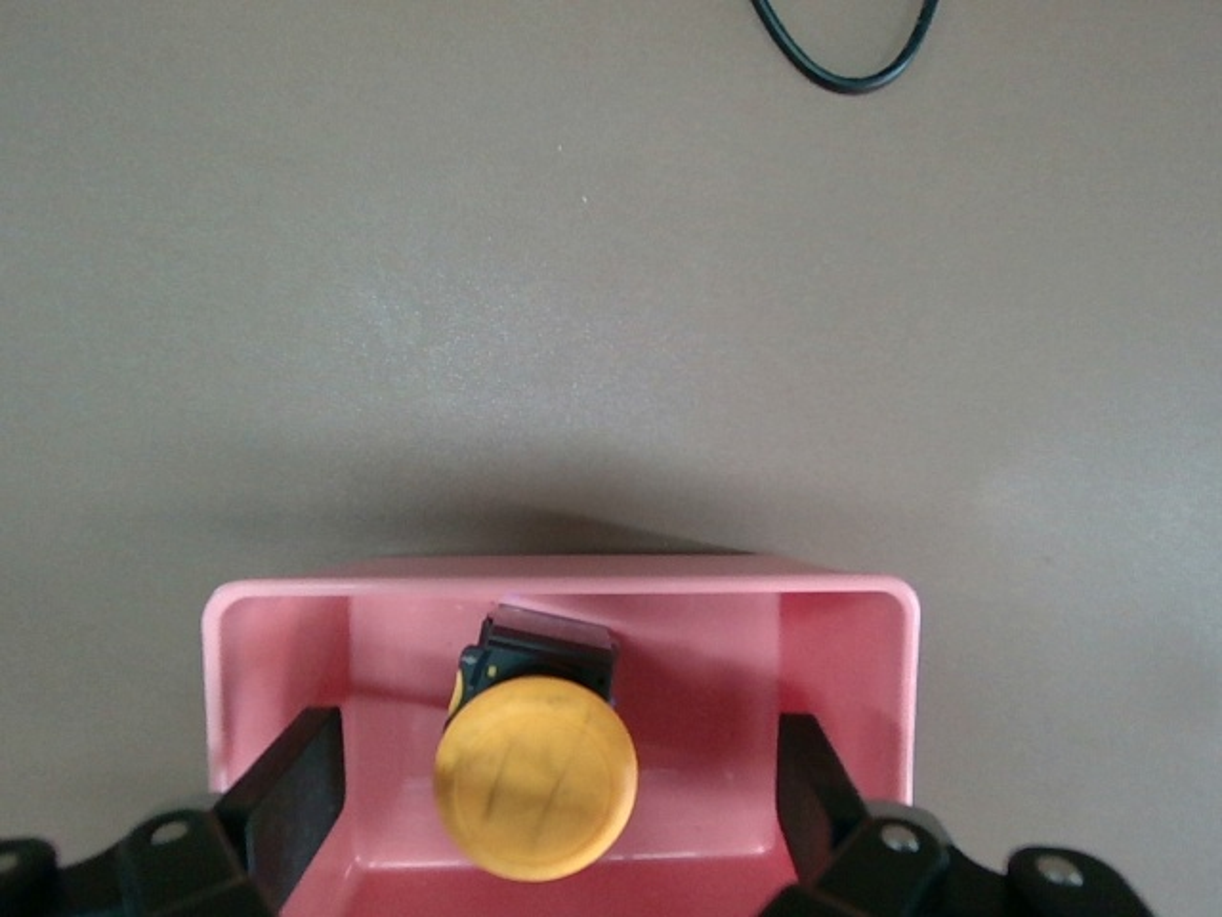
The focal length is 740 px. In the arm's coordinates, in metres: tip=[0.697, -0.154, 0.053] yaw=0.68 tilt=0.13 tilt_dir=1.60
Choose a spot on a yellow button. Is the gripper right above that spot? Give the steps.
Yellow button: pixel (537, 774)
Spot straight below the gripper: (567, 730)
Gap right in the image ≈ -0.007 m
Gap up in the image ≈ 0.001 m
Image right, in the arm's axes = (cos(yaw), sin(yaw)) = (cos(0.68), sin(0.68)) = (0.778, 0.629)
Image up, in the arm's axes = (-sin(yaw), cos(yaw)) = (-0.629, 0.778)
Move = gap right × image right + gap up × image up = -0.007 × (0.778, 0.629) + 0.001 × (-0.629, 0.778) = (-0.006, -0.004) m
New position = tip + move = (0.697, -0.154) + (-0.006, -0.004) = (0.691, -0.158) m
Length of the move = √((-0.006)² + (-0.004)²) = 0.007 m
Lined up (within 0.02 m)? 0.007 < 0.02, so yes
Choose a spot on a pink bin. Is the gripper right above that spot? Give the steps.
Pink bin: pixel (556, 575)
Spot straight below the gripper: (567, 730)
Gap right in the image ≈ -0.001 m
Gap up in the image ≈ 0.033 m
Image right, in the arm's axes = (cos(yaw), sin(yaw)) = (cos(0.68), sin(0.68)) = (0.778, 0.629)
Image up, in the arm's axes = (-sin(yaw), cos(yaw)) = (-0.629, 0.778)
Move = gap right × image right + gap up × image up = -0.001 × (0.778, 0.629) + 0.033 × (-0.629, 0.778) = (-0.022, 0.025) m
New position = tip + move = (0.697, -0.154) + (-0.022, 0.025) = (0.675, -0.129) m
Length of the move = √((-0.022)² + 0.025²) = 0.033 m
Lined up (within 0.02 m)? 0.033 ≥ 0.02, so no
